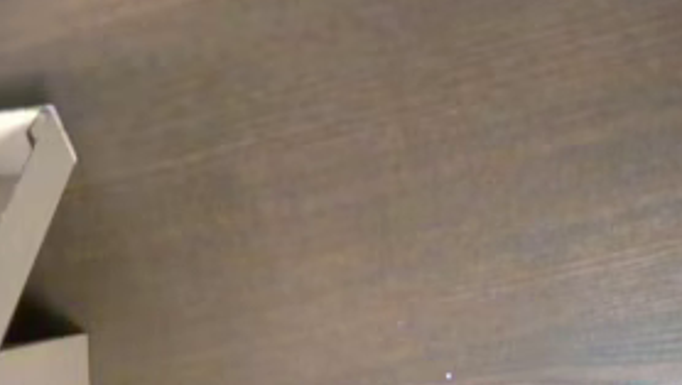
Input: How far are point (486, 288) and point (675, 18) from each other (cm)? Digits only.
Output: 18.6
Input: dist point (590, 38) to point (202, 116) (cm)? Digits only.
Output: 22.9
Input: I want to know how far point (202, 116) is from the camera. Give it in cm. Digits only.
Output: 46.9
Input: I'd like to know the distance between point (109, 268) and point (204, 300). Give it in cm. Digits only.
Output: 6.0
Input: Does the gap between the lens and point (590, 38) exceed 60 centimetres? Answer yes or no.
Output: No
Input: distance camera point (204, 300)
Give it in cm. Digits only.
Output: 46.1
